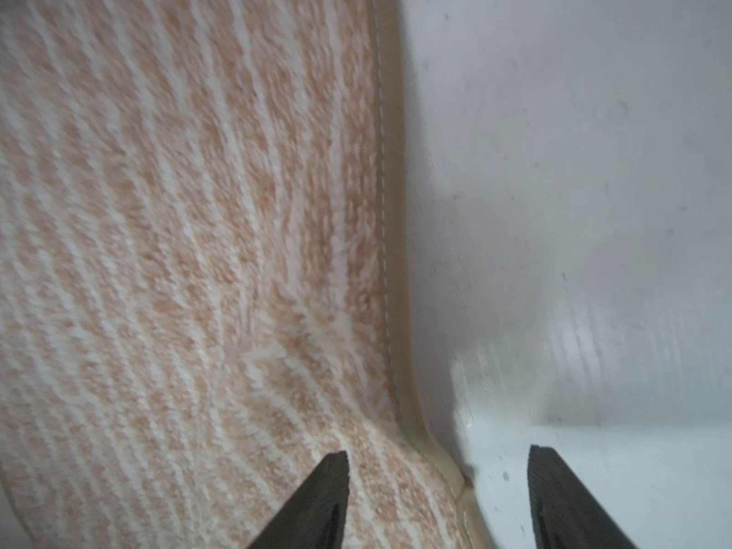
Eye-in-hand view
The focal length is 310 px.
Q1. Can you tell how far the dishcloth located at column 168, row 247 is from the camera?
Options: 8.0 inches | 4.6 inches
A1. 4.6 inches

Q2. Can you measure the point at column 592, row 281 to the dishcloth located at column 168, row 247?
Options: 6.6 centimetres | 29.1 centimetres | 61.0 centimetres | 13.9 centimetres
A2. 13.9 centimetres

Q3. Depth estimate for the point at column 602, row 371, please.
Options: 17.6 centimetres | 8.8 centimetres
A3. 8.8 centimetres

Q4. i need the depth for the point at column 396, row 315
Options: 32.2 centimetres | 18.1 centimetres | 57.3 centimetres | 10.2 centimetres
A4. 10.2 centimetres

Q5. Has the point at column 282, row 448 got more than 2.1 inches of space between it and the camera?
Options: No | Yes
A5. Yes

